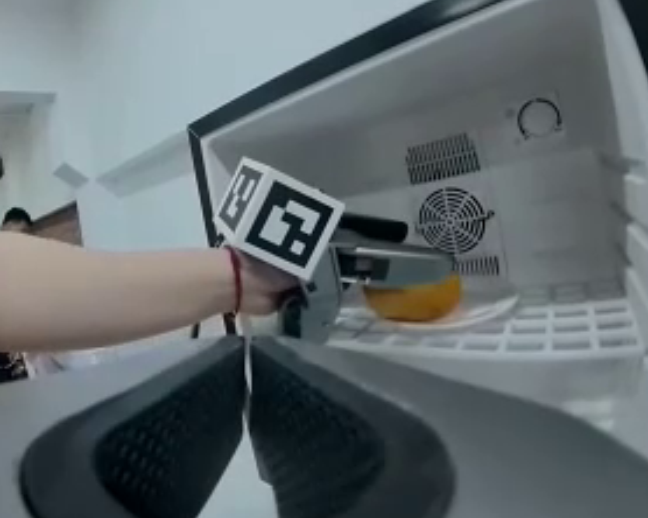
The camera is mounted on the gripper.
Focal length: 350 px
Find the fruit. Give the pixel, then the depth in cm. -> (420, 297), 35 cm
